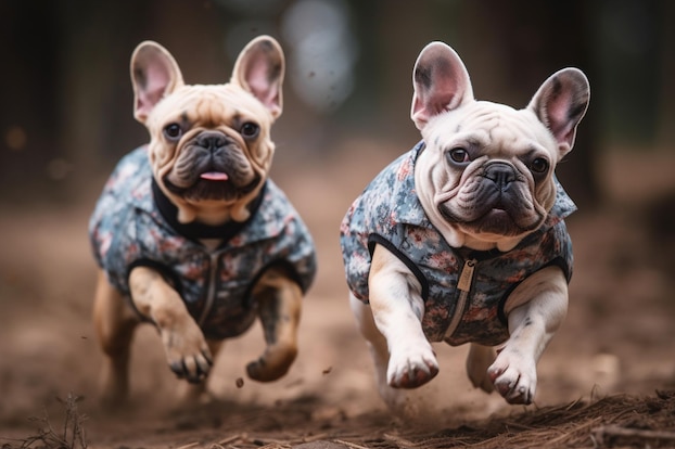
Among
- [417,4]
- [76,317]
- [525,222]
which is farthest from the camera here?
[417,4]

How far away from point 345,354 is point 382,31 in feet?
65.6

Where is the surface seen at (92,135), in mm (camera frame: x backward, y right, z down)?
(-18501, -5026, -1839)

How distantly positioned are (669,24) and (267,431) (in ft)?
41.7

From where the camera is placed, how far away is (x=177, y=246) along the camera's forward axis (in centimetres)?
526

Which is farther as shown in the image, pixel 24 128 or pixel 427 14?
pixel 427 14

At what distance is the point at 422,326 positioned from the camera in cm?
461

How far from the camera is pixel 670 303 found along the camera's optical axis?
880cm

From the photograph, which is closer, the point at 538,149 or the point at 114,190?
the point at 538,149

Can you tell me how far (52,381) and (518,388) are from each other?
14.2 ft

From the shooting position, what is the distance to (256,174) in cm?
523

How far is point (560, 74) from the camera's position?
4.25 m

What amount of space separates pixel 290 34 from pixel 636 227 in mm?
18578

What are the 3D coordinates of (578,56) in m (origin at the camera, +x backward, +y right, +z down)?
(-9.84, 2.64, -1.83)

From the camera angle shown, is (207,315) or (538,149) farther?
(207,315)

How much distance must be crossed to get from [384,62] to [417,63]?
23.8 meters

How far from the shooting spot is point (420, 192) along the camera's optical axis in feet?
14.2

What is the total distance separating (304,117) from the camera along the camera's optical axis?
85.5 feet

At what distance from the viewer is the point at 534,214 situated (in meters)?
4.04

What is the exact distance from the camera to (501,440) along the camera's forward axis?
13.3 feet

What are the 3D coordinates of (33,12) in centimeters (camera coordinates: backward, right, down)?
(-1325, -448, -312)

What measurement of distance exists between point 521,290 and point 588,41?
6454 millimetres

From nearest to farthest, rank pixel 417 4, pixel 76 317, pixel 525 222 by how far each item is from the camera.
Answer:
1. pixel 525 222
2. pixel 76 317
3. pixel 417 4
